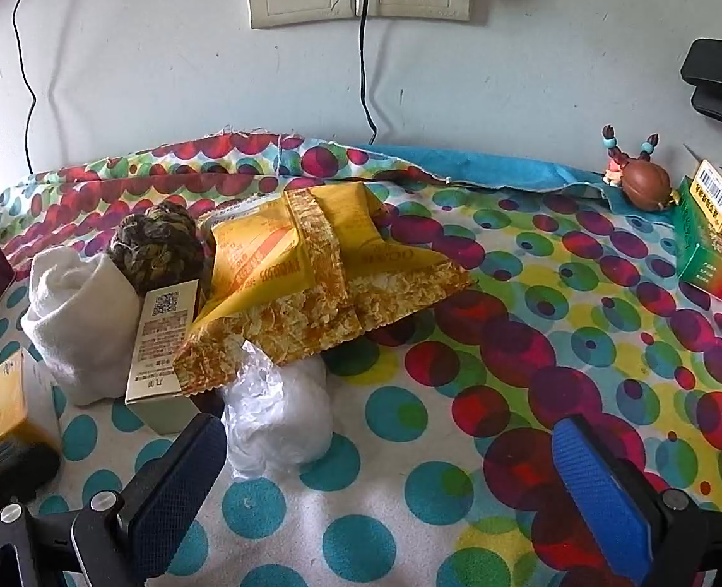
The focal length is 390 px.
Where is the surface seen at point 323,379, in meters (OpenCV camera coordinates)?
(-0.014, 0.032, 0.141)

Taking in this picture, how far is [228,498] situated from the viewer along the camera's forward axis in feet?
0.405

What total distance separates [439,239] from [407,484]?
0.143 m

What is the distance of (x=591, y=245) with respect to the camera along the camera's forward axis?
21.5 cm

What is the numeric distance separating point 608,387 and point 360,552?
4.90 inches

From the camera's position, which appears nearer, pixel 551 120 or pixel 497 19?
pixel 497 19

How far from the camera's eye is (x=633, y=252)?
0.208 meters

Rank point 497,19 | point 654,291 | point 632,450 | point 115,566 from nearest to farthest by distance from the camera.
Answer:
point 115,566 → point 632,450 → point 654,291 → point 497,19

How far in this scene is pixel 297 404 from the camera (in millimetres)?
118

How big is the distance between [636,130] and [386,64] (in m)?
0.227

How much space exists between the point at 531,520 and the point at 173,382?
13.7cm

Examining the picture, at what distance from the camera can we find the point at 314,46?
26.2cm

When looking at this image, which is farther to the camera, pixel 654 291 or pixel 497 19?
pixel 497 19

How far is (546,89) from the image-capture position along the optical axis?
0.259 metres

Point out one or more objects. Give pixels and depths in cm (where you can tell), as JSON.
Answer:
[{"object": "knitted brown ball", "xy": [158, 249], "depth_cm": 17.0}, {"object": "small figurine", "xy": [640, 179], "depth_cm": 23.0}, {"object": "green-red box", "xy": [719, 261], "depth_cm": 15.9}, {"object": "crumpled clear plastic wrap", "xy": [278, 418]}]

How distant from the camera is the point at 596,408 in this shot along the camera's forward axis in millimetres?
137

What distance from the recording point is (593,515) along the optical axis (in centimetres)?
7.0

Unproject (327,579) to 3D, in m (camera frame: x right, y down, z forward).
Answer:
(-0.013, 0.092, 0.101)
